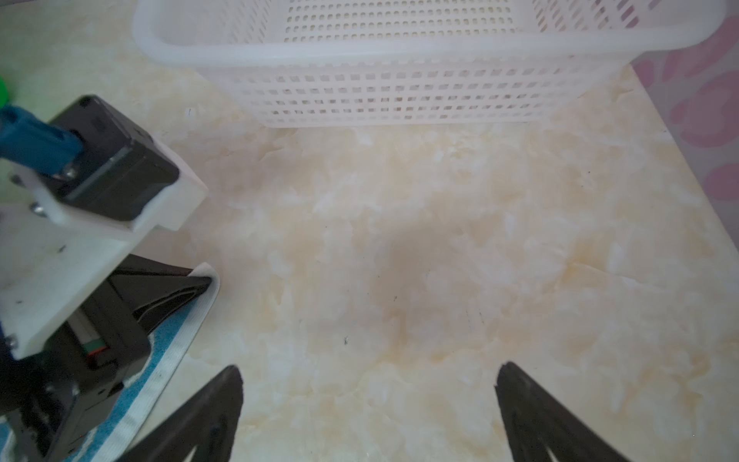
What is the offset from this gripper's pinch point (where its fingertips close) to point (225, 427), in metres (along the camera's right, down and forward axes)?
(-0.045, 0.010, -0.010)

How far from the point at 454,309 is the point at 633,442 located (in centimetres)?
13.5

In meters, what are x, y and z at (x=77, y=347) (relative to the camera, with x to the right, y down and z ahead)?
(-0.123, 0.046, 0.109)

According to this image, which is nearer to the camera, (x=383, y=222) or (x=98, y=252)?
(x=98, y=252)

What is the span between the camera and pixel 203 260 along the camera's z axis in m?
0.222

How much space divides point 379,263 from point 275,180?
0.122 m

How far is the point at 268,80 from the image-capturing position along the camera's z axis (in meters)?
0.180

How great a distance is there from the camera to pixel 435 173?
0.237 metres

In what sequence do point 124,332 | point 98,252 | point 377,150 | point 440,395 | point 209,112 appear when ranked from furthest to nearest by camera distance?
point 209,112 → point 377,150 → point 440,395 → point 124,332 → point 98,252

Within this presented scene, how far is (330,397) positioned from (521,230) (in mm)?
196

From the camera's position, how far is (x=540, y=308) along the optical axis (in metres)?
0.198

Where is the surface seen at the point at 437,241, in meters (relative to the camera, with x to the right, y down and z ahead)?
(0.059, 0.009, 0.218)

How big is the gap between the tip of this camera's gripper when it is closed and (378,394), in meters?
0.110

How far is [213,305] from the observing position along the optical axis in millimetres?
210

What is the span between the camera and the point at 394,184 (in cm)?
23.6

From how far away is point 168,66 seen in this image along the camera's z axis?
0.507 ft

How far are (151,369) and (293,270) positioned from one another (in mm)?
124

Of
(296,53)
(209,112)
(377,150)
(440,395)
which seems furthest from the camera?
(209,112)

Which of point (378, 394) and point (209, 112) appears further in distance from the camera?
point (209, 112)

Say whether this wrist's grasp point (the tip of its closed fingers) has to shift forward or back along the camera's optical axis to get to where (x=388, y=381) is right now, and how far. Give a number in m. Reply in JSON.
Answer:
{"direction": "forward", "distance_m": 0.093}

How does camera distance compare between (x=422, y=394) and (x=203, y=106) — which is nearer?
(x=422, y=394)

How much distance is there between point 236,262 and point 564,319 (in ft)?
0.866

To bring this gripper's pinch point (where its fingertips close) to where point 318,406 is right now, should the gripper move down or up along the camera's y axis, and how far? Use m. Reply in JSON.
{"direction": "down", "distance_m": 0.067}

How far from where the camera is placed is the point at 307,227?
0.744 ft

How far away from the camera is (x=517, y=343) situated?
19.2cm

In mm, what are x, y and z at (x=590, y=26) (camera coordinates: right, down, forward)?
(181, -156, 210)

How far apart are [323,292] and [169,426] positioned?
143 millimetres
